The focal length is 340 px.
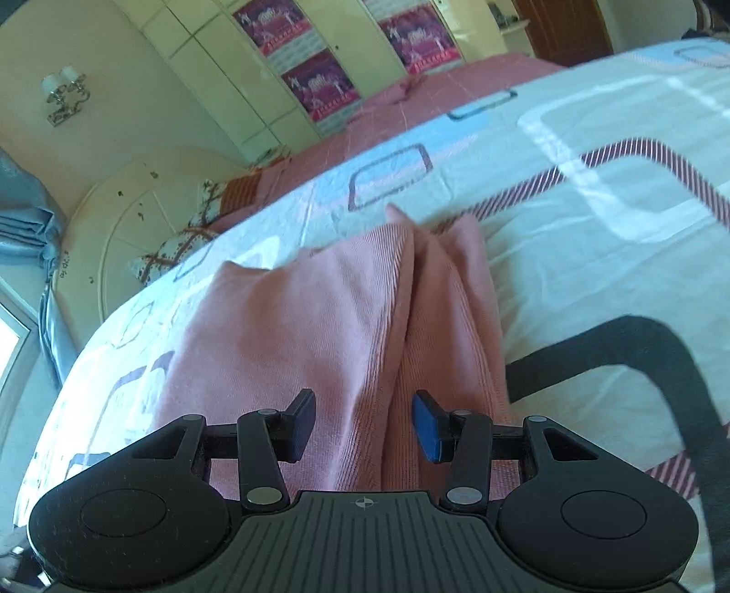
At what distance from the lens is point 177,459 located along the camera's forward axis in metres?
0.063

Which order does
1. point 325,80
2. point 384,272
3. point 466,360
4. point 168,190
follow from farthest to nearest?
point 325,80
point 168,190
point 384,272
point 466,360

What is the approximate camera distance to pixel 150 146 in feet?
4.759

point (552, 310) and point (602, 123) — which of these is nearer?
point (552, 310)

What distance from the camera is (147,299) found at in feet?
2.070

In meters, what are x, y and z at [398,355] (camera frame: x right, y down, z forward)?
(0.015, 0.017, 0.151)

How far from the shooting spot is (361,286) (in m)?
0.191

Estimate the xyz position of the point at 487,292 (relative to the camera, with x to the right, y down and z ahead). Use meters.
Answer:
(0.073, -0.014, 0.193)

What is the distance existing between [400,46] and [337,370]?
2315 mm

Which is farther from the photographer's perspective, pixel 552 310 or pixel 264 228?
pixel 264 228

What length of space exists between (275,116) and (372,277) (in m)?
2.414

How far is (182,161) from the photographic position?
1.639 metres

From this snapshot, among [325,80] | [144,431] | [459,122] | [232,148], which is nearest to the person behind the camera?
[144,431]

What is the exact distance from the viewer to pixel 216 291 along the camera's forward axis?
10.26 inches

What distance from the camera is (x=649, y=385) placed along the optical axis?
0.116 meters

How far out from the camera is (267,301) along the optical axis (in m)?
0.225

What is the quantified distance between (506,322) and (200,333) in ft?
0.666

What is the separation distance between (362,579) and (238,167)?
8.315 feet

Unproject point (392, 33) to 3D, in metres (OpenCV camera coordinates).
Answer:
(0.177, -1.784, 1.602)

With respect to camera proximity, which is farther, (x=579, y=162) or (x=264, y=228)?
(x=264, y=228)

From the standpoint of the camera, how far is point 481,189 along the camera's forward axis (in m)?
0.267

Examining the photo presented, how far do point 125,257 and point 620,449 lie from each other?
1.612 m

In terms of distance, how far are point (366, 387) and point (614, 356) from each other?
124 mm
